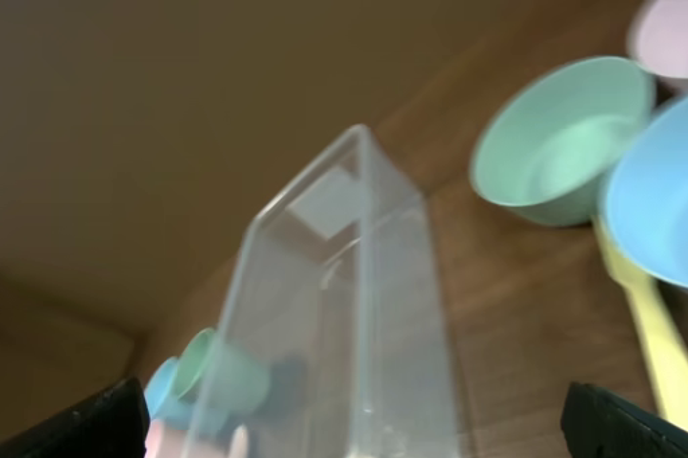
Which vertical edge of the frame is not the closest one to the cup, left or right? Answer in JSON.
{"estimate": "right"}
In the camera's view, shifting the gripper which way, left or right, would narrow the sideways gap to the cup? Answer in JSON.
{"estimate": "left"}
